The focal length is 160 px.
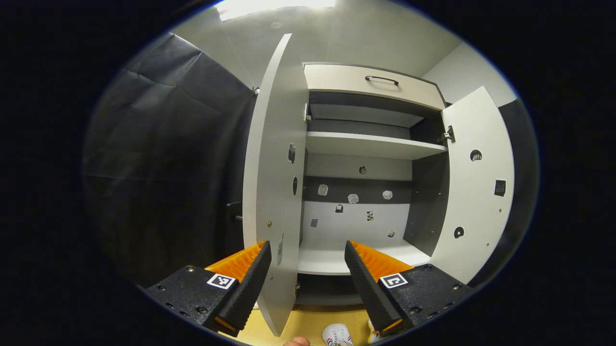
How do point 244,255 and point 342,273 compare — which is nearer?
point 244,255

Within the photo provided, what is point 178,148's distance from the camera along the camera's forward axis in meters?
0.45

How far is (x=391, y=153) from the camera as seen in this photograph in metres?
0.50

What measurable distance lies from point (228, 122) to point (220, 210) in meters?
0.51

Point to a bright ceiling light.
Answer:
[273,4]

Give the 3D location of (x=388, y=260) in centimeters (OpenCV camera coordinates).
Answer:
(6.2, 7.4, 8.9)

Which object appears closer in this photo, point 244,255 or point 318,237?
point 244,255

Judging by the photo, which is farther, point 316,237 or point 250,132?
point 316,237

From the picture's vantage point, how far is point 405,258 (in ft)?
1.34

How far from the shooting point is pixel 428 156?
0.46m

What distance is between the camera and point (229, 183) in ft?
2.29

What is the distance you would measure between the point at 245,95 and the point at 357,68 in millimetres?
677

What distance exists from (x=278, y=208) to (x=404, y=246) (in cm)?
64.0

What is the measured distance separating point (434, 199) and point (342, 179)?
15.17 inches

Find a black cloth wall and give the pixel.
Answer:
(168,158)

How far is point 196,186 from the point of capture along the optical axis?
535 mm

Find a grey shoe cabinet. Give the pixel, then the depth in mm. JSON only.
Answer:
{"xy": [365, 144], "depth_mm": 429}

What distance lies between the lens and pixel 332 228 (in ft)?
2.06

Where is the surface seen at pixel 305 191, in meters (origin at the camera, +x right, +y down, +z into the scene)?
(-0.009, 0.077, 0.639)

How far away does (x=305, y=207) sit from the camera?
0.64 meters
